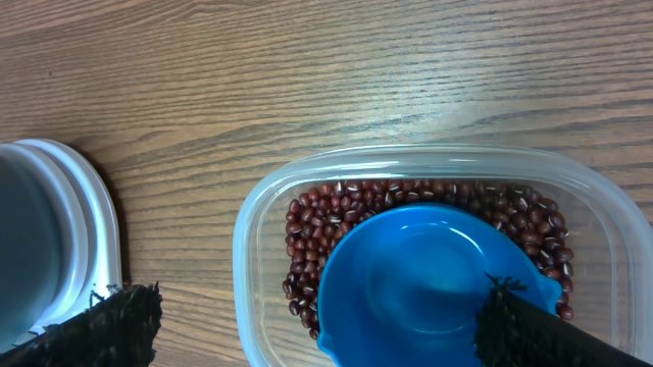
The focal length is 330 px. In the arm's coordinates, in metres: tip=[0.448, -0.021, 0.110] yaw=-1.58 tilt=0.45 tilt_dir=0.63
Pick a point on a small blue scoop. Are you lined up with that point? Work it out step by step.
Small blue scoop: pixel (404, 284)
Spot straight below the gripper: (355, 256)
Error right in the image ≈ 0.020 m
Error up in the image ≈ -0.016 m
Image right, in the arm's axes = (cos(yaw), sin(yaw)) = (cos(-1.58), sin(-1.58)) = (-0.009, -1.000)
Image up, in the arm's axes = (-sin(yaw), cos(yaw)) = (1.000, -0.009)
Move = error right × image right + error up × image up = 0.020 × (-0.009, -1.000) + (-0.016) × (1.000, -0.009) = (-0.016, -0.020) m
Goal = tip + move = (0.448, -0.021) + (-0.016, -0.020) = (0.432, -0.041) m
Length of the move = √((-0.016)² + (-0.020)²) = 0.026 m
Lined up (within 0.02 m)? 0.026 ≥ 0.02, so no
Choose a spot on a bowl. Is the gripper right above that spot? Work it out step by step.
Bowl: pixel (610, 236)
Spot straight below the gripper: (355, 256)
Error right in the image ≈ 0.090 m
Error up in the image ≈ 0.015 m
Image right, in the arm's axes = (cos(yaw), sin(yaw)) = (cos(-1.58), sin(-1.58)) = (-0.009, -1.000)
Image up, in the arm's axes = (-sin(yaw), cos(yaw)) = (1.000, -0.009)
Move = error right × image right + error up × image up = 0.090 × (-0.009, -1.000) + 0.015 × (1.000, -0.009) = (0.014, -0.090) m
Goal = tip + move = (0.448, -0.021) + (0.014, -0.090) = (0.462, -0.111) m
Length of the move = √(0.014² + (-0.090)²) = 0.091 m
Lined up (within 0.02 m)? 0.091 ≥ 0.02, so no
